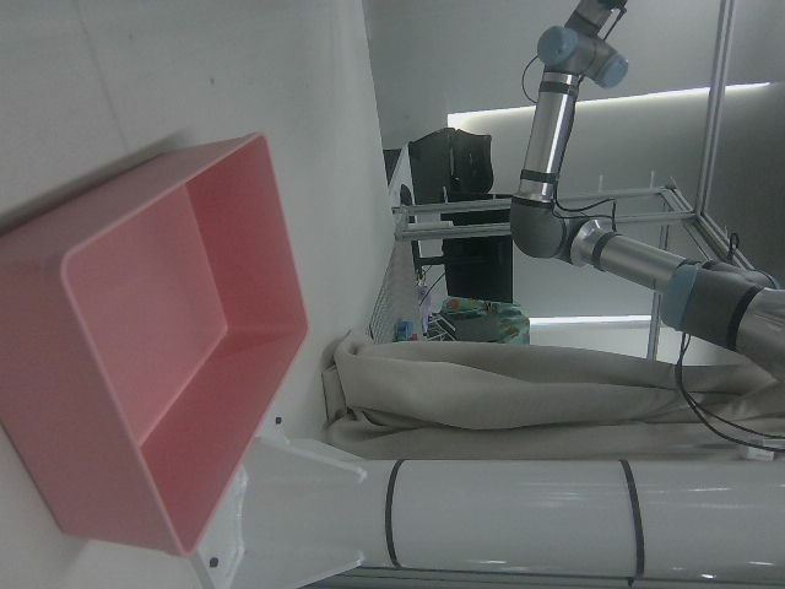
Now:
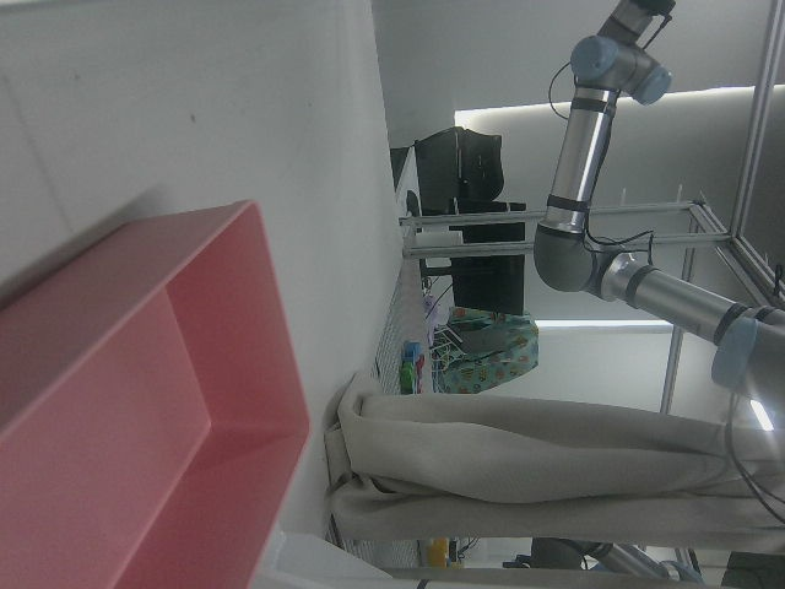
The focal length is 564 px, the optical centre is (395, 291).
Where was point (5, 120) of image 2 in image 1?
[85, 60]
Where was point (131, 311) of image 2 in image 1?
[182, 181]
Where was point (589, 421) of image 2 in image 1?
[555, 361]
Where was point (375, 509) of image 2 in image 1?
[367, 438]
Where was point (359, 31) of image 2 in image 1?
[351, 27]
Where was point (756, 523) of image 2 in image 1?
[699, 440]
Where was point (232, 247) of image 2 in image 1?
[245, 172]
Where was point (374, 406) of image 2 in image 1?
[366, 351]
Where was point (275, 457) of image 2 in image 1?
[280, 348]
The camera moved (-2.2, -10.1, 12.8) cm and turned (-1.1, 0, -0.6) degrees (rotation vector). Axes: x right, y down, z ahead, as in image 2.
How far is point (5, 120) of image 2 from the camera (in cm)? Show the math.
Same point in image 1: (85, 60)
Lens distortion: small
Without the rotation = (85, 60) rotated by (1.1, 0, 0.6) degrees = (85, 44)
Disparity in x = 85 − 5 = 80 px
Pixels from centre = 85 − 395 = -310 px
Depth = (focal length × move right − pixels from centre × move ahead) ÷ disparity = (564 × (-2.2) − (-310) × 12.8) ÷ 80 = (-1240.8 − (-3968)) ÷ 80 = 2727.2 ÷ 80 = 34.1 cm
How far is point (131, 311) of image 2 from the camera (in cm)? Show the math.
Same point in image 1: (182, 181)
Lens distortion: small
Without the rotation = (182, 181) rotated by (1.1, 0, 0.6) degrees = (182, 167)
Disparity in y = 167 − 311 = -144 px
Pixels from centre = 167 − 291 = -124 px
Depth = (focal length × move down − pixels from centre × move ahead) ÷ disparity = (564 × (-10.1) − (-124) × 12.8) ÷ (-144) = (-5696.4 − (-1587.2)) ÷ (-144) = -4109.2 ÷ (-144) = 28.5 cm
